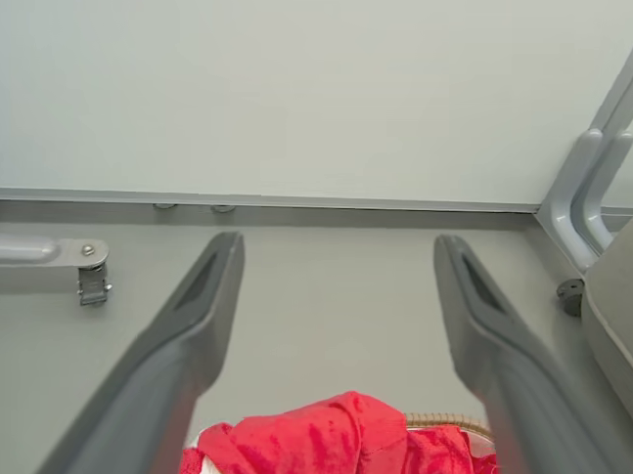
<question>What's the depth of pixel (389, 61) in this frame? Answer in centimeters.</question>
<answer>About 61.0 centimeters from the camera.</answer>
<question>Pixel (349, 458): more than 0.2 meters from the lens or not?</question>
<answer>yep</answer>
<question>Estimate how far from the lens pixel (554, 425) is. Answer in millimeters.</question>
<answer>The depth is 64 millimeters.</answer>
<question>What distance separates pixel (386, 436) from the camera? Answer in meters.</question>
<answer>0.399 meters, roughly.</answer>
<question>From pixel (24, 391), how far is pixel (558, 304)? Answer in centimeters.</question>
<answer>About 75.4 centimeters.</answer>
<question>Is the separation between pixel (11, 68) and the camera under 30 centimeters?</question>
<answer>nope</answer>
